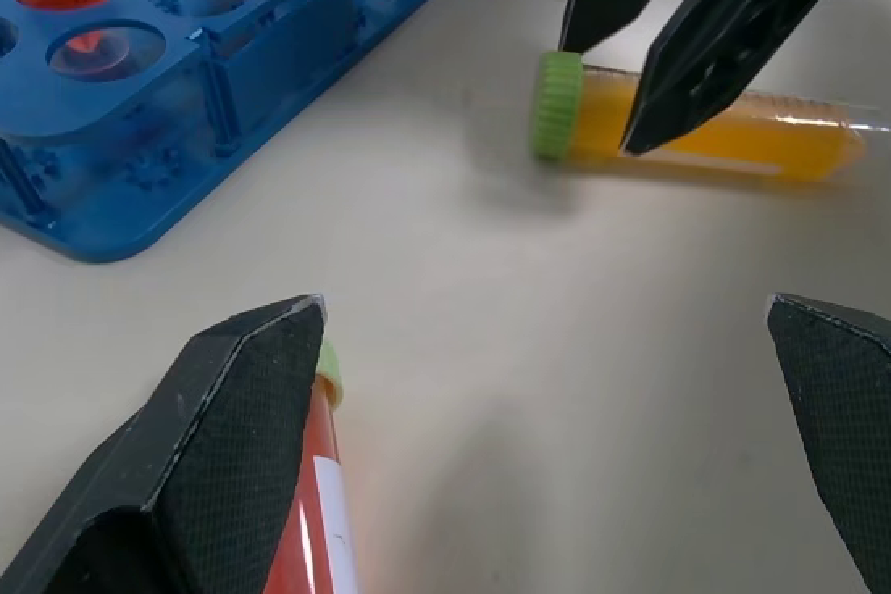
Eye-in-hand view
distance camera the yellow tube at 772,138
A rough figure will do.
20 centimeters

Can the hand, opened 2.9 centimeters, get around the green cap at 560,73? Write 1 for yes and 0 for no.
1

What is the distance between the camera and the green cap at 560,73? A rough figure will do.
19 centimeters

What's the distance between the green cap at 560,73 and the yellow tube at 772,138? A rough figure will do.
7 centimeters

